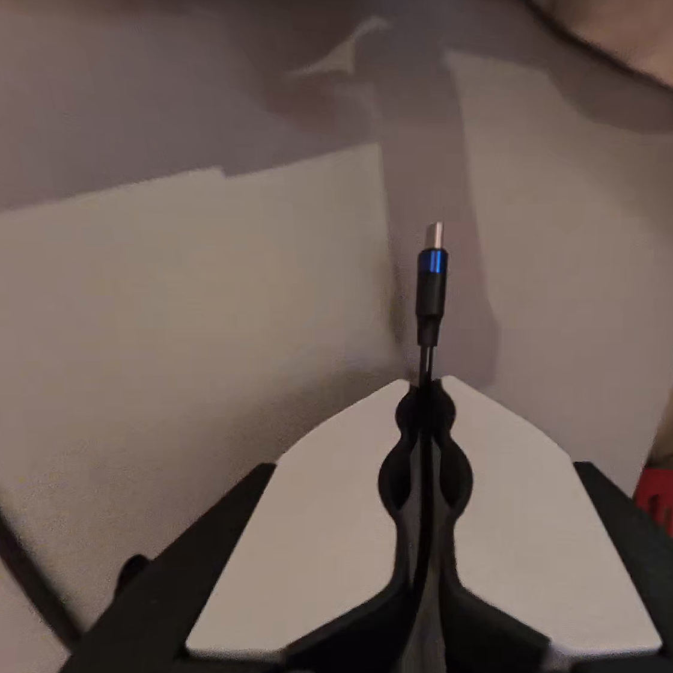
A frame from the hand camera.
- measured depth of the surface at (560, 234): 7 in.
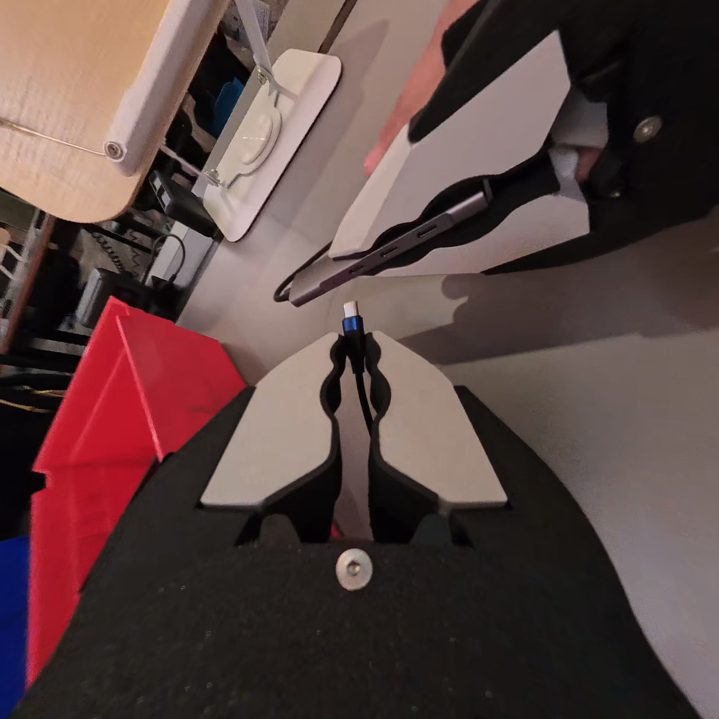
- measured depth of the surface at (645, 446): 5 in.
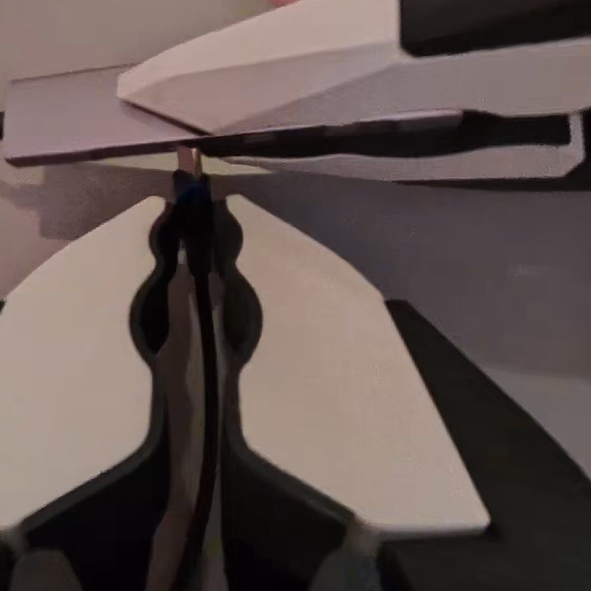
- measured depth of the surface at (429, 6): 4 in.
